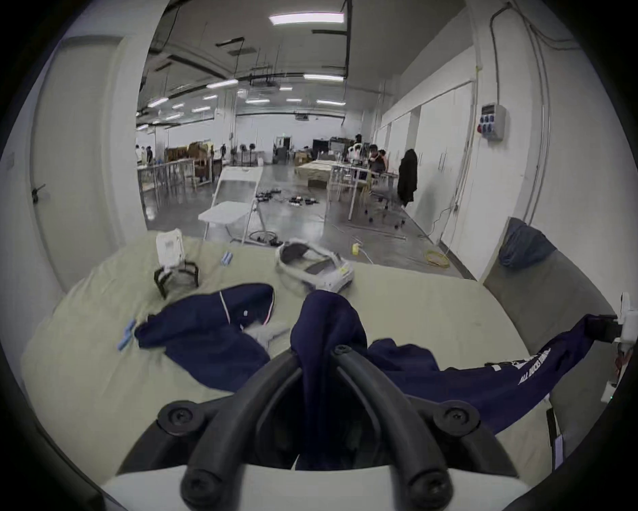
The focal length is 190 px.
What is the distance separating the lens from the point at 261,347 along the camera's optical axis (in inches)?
14.77

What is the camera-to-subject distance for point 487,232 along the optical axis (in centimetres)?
137.3

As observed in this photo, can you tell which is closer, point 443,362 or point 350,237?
point 443,362

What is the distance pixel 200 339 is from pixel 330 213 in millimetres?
2705

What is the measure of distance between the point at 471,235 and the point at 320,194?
296.1 centimetres

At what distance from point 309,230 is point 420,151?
2.752 m

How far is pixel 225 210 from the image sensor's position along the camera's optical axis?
4.553 ft

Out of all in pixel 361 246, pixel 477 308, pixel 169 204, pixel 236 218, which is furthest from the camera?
pixel 169 204

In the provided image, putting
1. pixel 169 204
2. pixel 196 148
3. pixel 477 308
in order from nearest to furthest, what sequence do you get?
pixel 477 308 < pixel 169 204 < pixel 196 148

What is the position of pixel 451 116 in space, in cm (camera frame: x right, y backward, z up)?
(186.3, -181.1, 196.1)

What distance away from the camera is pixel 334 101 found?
188.13 inches

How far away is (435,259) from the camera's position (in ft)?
6.525

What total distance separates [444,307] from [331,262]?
46.3 centimetres

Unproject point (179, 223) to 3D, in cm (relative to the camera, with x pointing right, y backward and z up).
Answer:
(-191.7, -219.8, 44.6)

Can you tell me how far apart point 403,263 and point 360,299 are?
55.92 inches

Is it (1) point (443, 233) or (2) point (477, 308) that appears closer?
(2) point (477, 308)

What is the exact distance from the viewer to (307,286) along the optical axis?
63.0 centimetres

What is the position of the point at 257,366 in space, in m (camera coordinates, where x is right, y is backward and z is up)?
(-0.126, -0.344, -0.229)

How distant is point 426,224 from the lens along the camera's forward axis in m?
2.693

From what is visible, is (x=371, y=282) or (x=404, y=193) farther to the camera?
(x=404, y=193)

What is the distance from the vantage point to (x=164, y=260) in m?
0.480

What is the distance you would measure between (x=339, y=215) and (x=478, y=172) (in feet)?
6.497

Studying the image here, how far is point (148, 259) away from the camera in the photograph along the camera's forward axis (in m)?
0.638
